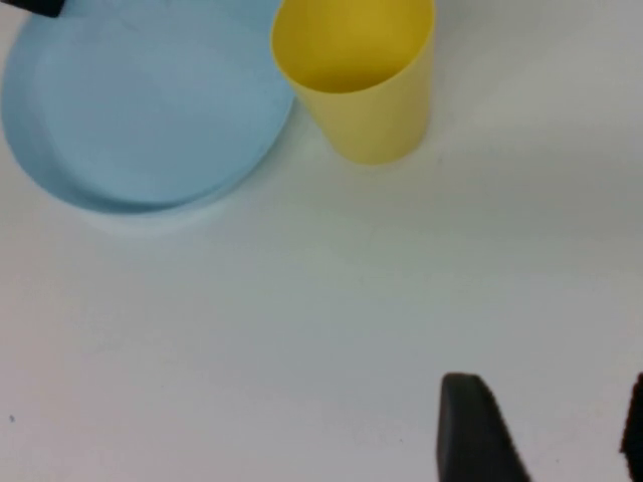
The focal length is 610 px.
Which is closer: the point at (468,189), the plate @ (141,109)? The point at (468,189)
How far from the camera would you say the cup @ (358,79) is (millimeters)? 364 mm
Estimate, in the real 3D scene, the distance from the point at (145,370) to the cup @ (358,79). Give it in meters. 0.212 m
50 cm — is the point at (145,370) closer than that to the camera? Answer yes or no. Yes
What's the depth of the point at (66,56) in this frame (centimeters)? 44.0 cm
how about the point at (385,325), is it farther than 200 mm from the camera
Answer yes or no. Yes
